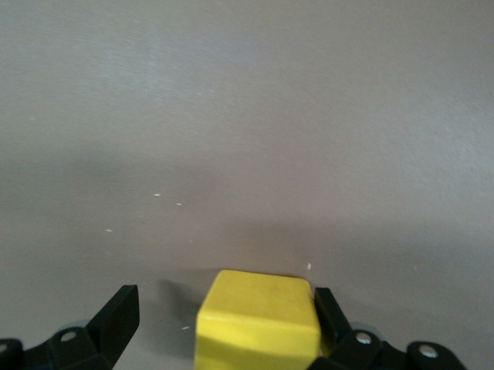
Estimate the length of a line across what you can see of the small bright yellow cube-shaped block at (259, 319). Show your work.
True size ≈ 4.8 cm
Edge pixels: (197, 319), (317, 319)
Apparent size = 317 − 197 = 120 px
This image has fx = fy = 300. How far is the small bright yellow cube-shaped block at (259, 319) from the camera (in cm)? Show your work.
Distance from the camera = focal length × true size ÷ apparent size = 300 × 4.8 ÷ 120 = 12.0 cm
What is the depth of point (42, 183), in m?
0.168
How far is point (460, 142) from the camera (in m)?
0.148
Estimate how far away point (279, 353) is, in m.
0.115
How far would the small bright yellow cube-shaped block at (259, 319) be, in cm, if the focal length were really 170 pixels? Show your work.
Distance from the camera = focal length × true size ÷ apparent size = 170 × 4.8 ÷ 120 = 6.8 cm
